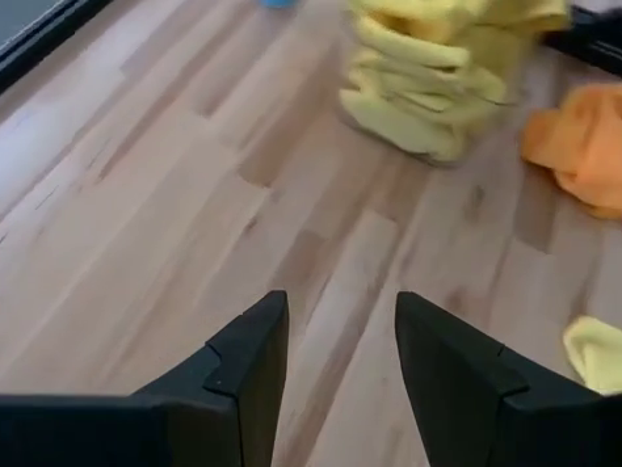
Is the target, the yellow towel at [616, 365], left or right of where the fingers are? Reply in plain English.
The yellow towel at [616, 365] lies to the gripper's right.
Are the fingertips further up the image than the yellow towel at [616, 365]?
Yes.
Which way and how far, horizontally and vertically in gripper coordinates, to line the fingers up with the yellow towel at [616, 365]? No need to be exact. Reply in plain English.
To center the yellow towel at [616, 365] on the tool axis, the gripper moves 10 inches right and 6 inches down.
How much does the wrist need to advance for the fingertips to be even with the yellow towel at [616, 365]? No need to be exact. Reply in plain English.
To be level with the yellow towel at [616, 365], the gripper must still advance 8 inches.
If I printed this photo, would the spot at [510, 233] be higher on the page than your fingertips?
Yes.
